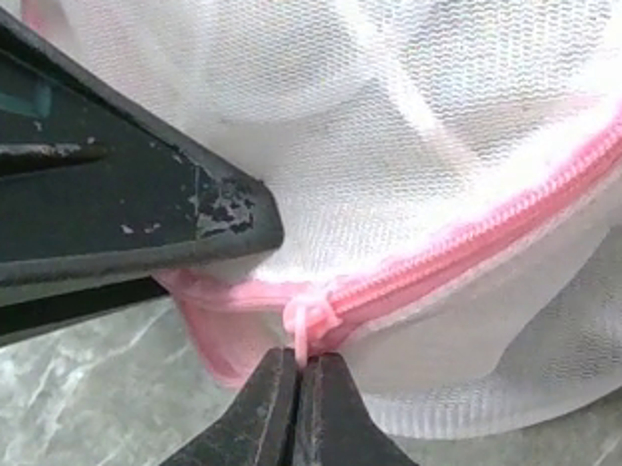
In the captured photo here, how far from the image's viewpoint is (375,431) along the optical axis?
0.102 metres

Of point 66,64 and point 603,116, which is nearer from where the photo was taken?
point 603,116

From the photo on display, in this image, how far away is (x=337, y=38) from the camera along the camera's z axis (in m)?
0.136

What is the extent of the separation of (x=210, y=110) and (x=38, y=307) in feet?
0.194

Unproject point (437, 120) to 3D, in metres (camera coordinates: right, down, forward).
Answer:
(0.019, -0.017, 0.132)

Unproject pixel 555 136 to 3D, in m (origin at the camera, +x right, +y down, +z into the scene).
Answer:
(0.036, -0.014, 0.126)

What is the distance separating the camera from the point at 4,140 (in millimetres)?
154

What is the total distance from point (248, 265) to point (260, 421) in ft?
0.166

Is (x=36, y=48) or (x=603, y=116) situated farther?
(x=36, y=48)

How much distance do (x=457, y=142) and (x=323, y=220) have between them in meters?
0.027

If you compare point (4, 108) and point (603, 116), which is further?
point (4, 108)

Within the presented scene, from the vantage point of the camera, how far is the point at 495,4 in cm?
12.7

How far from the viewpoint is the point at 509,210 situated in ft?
0.418

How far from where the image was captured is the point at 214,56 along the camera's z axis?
14.7 centimetres

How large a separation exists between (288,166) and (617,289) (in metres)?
0.071

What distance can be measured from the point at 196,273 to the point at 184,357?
13.6 centimetres

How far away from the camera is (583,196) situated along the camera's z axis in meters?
0.125

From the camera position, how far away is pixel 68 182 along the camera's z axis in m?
0.155

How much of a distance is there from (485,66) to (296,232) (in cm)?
4.3

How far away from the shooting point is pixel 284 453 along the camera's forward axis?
0.098m

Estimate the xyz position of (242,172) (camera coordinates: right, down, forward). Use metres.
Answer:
(-0.012, -0.011, 0.153)
